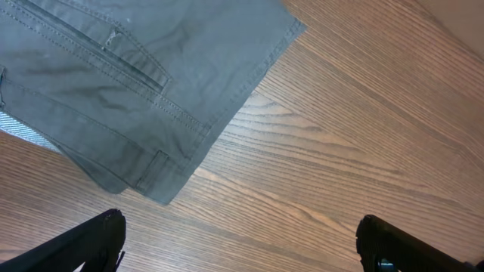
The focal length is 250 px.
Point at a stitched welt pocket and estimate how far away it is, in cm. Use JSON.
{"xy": [94, 41], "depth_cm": 21.8}
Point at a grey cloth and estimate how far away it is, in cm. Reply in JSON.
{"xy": [133, 74], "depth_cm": 23.0}
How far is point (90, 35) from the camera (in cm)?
21.5
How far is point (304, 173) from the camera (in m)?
0.371
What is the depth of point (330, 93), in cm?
36.7
